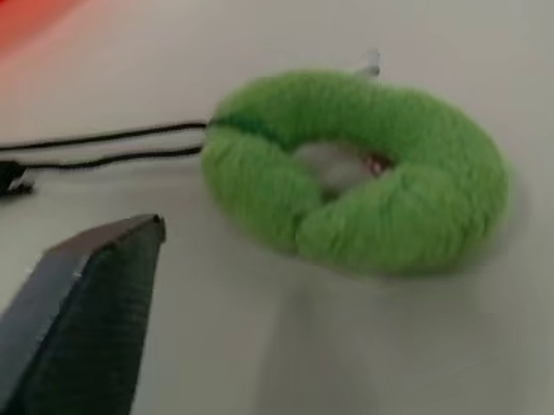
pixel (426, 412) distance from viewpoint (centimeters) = 10.7
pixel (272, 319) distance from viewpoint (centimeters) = 12.3
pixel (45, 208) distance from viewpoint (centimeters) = 15.4
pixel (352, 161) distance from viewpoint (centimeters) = 15.1
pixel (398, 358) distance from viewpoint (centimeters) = 11.4
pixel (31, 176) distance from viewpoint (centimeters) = 16.3
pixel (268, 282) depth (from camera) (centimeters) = 12.9
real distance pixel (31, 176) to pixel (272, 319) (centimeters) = 8.3
